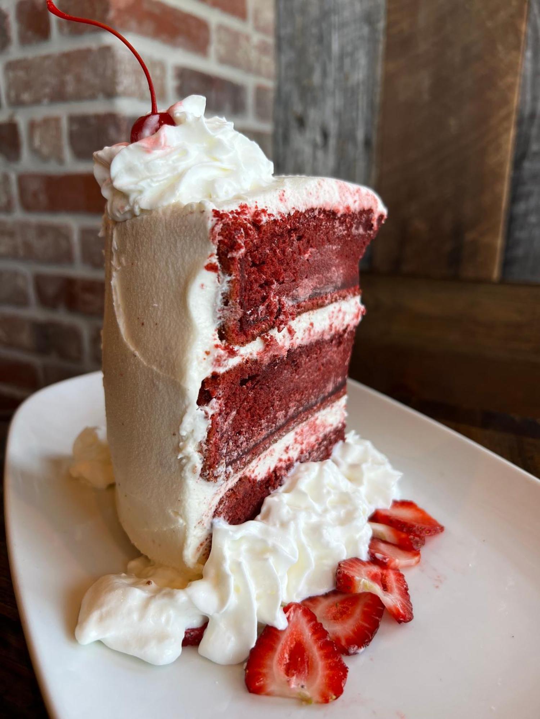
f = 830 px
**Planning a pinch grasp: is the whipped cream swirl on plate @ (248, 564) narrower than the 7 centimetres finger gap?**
Yep

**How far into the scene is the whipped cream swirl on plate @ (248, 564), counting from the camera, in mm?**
277 millimetres

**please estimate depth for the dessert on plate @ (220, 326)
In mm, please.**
271 millimetres

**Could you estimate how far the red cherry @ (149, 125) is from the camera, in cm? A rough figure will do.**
27 centimetres

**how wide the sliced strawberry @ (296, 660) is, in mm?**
29 millimetres

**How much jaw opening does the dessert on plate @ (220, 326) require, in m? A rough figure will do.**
0.08 metres

